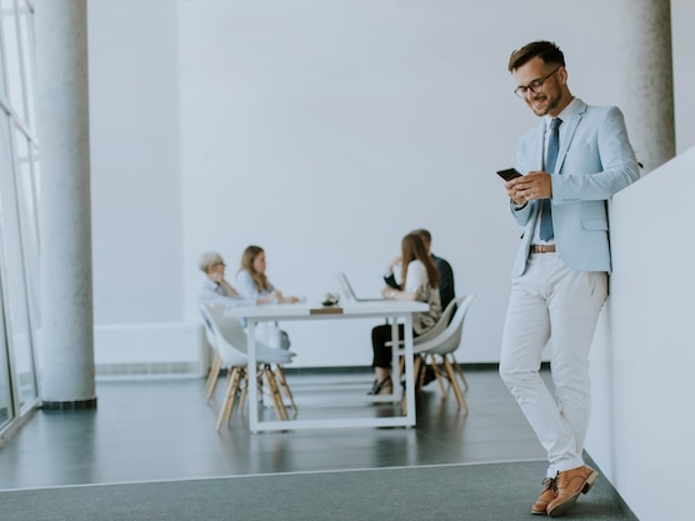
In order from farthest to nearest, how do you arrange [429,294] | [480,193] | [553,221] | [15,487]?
[480,193] > [429,294] > [15,487] > [553,221]

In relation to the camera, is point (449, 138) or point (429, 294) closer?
point (429, 294)

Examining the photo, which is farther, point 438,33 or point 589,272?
point 438,33

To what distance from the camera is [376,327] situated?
9911 millimetres

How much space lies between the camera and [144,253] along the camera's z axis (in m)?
13.4

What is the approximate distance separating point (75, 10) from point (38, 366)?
3.39 meters

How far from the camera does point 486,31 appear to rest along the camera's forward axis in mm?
12883

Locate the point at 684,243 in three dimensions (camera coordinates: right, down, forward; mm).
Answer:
(940, -49, 2922)

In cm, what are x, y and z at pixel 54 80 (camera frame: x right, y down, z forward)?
(-261, -160, 941)

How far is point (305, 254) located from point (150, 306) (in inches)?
86.1

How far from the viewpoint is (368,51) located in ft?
42.5

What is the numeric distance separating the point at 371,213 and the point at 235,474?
7.40m

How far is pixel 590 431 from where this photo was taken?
5.01 metres

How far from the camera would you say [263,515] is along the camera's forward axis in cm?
452

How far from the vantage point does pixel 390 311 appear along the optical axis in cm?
738

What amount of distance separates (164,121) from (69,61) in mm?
3815

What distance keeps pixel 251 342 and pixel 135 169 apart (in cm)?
641

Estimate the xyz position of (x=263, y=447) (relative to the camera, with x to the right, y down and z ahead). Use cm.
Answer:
(-53, 118, 662)

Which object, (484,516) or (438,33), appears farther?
(438,33)

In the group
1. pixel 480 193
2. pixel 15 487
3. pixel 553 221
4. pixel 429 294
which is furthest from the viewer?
pixel 480 193

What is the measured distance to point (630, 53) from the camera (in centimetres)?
1004

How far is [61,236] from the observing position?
30.9ft

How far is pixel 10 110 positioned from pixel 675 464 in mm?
7649
